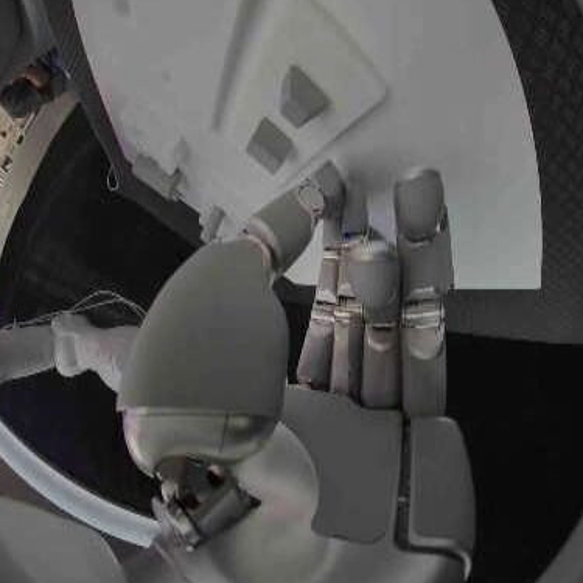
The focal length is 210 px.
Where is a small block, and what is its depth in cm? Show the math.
Position in the image: (269, 145)
Edges: (254, 133), (285, 159)
Size in the image = √((285 - 254)² + (159 - 133)²) = 40 px
Actual size ≈ 2.0 cm
Distance = focal length × actual size / size in the image = 210 × 2.0 / 40 = 10.5 cm
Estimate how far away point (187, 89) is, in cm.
11.2
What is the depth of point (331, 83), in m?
0.077
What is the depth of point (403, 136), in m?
0.087
